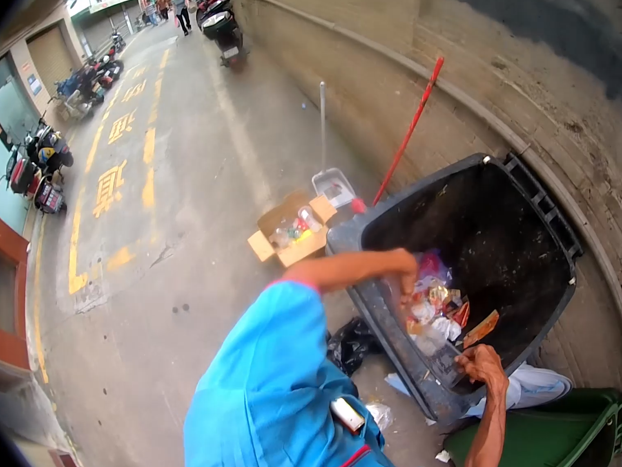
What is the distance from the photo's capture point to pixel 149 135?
226.5 cm

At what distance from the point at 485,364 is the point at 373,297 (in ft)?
0.95

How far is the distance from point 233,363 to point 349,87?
5.768ft

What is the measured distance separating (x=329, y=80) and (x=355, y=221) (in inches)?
62.91

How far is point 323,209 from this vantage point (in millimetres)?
1438

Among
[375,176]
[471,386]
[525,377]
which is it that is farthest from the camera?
[375,176]

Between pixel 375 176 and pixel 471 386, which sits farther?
pixel 375 176

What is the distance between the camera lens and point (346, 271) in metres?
0.43

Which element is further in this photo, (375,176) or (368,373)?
(375,176)

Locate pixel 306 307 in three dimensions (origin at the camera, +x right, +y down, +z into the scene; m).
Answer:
(-0.006, 0.091, 0.303)

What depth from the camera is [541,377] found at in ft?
1.64

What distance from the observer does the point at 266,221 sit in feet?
4.83

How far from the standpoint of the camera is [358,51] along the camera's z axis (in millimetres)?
1211

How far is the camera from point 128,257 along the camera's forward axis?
1.62m

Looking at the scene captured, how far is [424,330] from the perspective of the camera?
0.97m

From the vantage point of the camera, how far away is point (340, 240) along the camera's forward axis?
0.61 metres

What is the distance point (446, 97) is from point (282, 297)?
1.01 metres

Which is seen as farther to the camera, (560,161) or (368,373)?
(368,373)

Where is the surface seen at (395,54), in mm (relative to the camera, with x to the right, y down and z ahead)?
(389, -871, 939)

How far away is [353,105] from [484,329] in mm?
1585

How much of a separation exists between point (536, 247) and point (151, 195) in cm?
251.5

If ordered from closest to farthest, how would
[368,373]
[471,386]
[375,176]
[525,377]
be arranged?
1. [471,386]
2. [525,377]
3. [368,373]
4. [375,176]

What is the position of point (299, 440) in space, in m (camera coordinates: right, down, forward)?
(-0.014, 0.169, 0.154)
